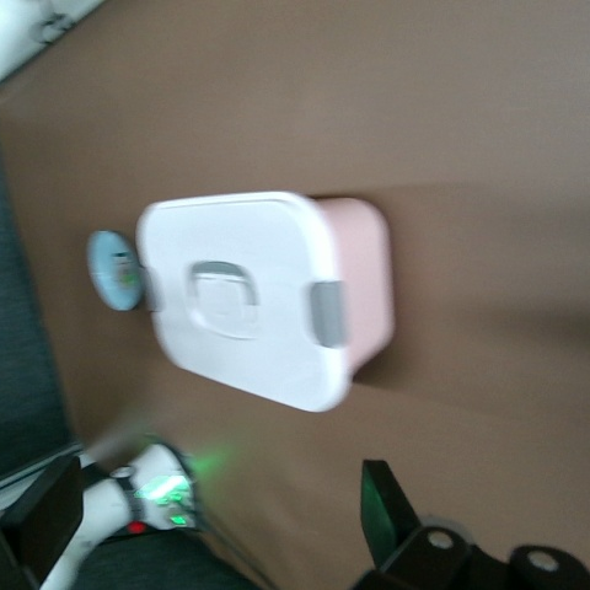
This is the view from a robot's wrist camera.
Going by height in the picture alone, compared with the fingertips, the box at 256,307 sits higher.
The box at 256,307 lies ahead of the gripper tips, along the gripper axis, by 35.6 centimetres.
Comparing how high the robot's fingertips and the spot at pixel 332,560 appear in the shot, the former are higher.
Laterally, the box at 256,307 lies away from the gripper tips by 1.2 centimetres right.
